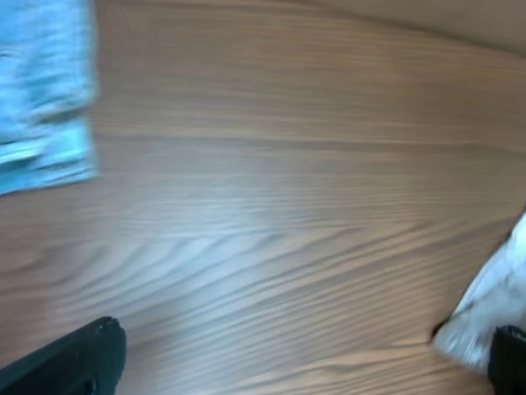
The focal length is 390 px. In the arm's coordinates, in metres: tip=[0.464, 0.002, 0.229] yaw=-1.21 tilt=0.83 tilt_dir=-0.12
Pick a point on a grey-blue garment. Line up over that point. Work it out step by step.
Grey-blue garment: pixel (13, 88)
Going straight down, the gripper lands at: (170, 312)
Gap right in the picture ≈ -0.111 m
Gap up in the picture ≈ 0.128 m
Picture right, in the arm's axes = (cos(yaw), sin(yaw)) = (cos(-1.21), sin(-1.21)) = (0.353, -0.936)
Picture up, in the arm's axes = (-sin(yaw), cos(yaw)) = (0.936, 0.353)
Move = gap right · picture right + gap up · picture up = -0.111 · (0.353, -0.936) + 0.128 · (0.936, 0.353) = (0.081, 0.149) m
Goal = tip + move = (0.464, 0.002) + (0.081, 0.149) = (0.545, 0.151) m
Length of the move = √(0.081² + 0.149²) = 0.170 m
Lined up already (within 0.02 m)? 0.170 ≥ 0.02, so no
